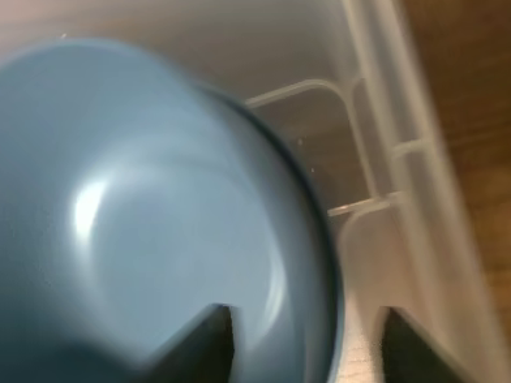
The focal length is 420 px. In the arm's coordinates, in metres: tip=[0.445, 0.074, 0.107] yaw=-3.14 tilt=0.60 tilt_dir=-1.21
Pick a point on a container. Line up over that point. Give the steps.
Container: at (278, 24)
Where the gripper would land: (358, 287)
Gap right in the picture ≈ -0.041 m
Gap up in the picture ≈ 0.138 m
Picture right, in the arm's axes = (cos(yaw), sin(yaw)) = (cos(-3.14), sin(-3.14)) = (-1.000, -0.002)
Picture up, in the arm's axes = (-sin(yaw), cos(yaw)) = (0.002, -1.000)
Move = gap right · picture right + gap up · picture up = -0.041 · (-1.000, -0.002) + 0.138 · (0.002, -1.000) = (0.041, -0.138) m
Target = tip + move = (0.445, 0.074) + (0.041, -0.138) = (0.486, -0.064) m
Length of the move = √(0.041² + (-0.138)²) = 0.144 m
Lined up already (within 0.02 m)? 0.144 ≥ 0.02, so no
